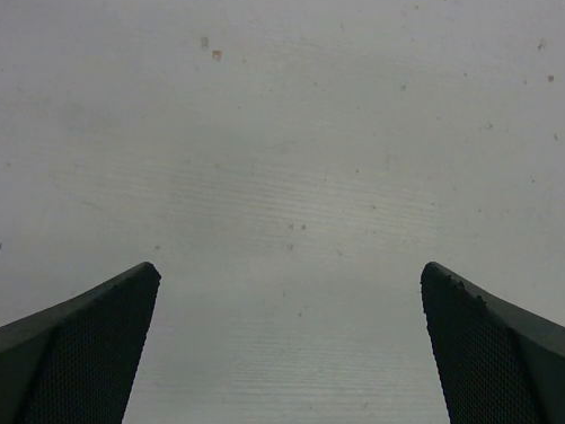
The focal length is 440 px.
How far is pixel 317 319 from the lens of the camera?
29.4cm

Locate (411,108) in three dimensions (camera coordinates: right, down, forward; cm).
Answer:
(9.4, -7.5, 31.6)

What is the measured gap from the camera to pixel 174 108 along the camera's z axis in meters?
0.29

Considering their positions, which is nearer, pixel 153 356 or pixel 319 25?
pixel 153 356

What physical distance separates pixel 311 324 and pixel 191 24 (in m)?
0.21

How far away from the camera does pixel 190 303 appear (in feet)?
0.92

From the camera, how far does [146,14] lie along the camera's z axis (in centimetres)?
29.1

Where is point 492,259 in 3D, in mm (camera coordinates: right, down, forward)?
(157, 36, 318)

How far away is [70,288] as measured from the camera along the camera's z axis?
27.1cm

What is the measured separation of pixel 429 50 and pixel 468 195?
112 mm

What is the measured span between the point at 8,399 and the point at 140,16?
267 millimetres

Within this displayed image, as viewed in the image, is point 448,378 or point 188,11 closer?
point 448,378

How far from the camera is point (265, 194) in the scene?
0.966 ft

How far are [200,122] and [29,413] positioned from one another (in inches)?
8.92

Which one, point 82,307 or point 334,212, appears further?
point 334,212

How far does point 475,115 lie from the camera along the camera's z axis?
1.065 feet

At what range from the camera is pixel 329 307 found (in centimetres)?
29.6
